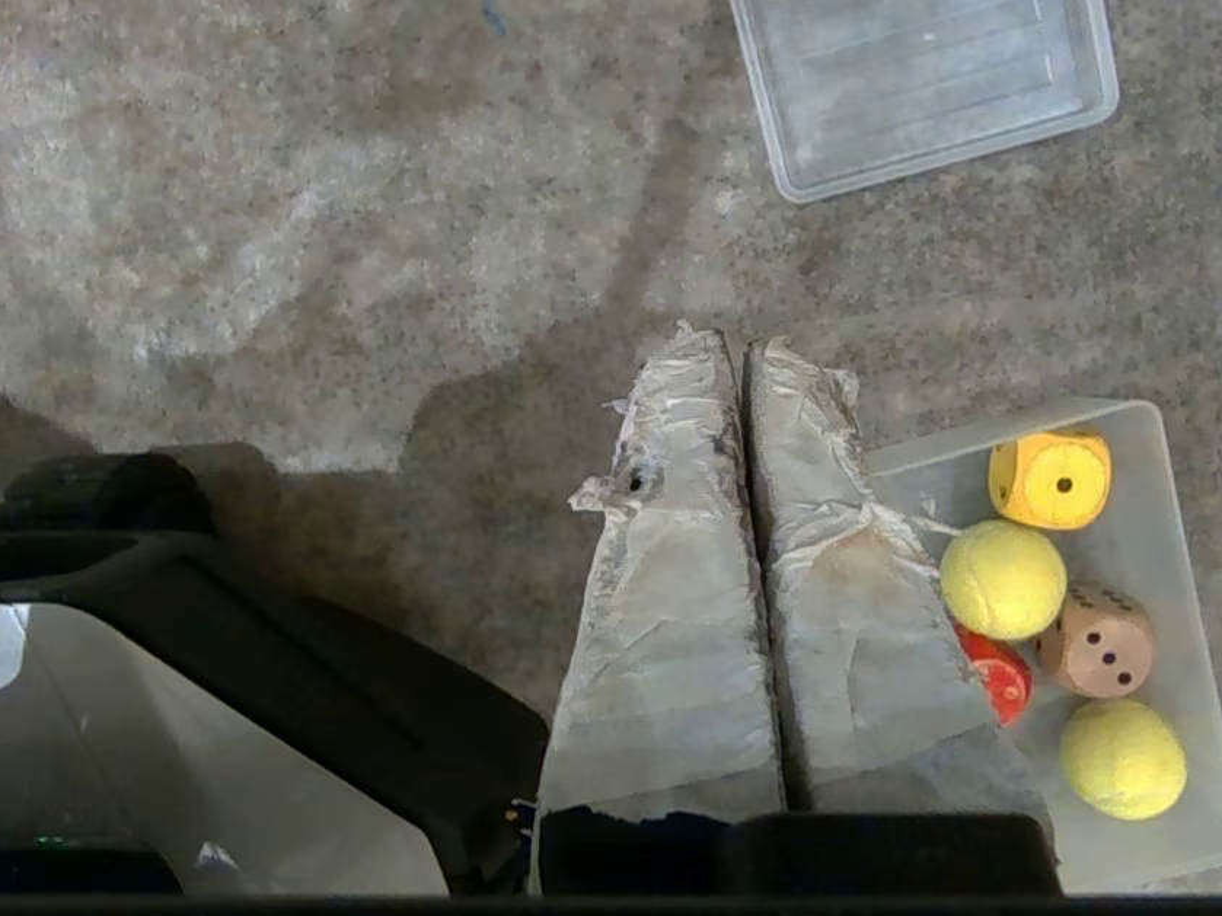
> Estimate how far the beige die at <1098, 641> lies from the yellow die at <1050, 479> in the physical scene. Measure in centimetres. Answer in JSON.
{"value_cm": 10.0}
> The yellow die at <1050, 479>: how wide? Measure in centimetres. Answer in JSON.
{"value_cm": 6.1}
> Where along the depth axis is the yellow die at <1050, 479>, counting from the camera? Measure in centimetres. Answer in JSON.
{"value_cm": 48.6}
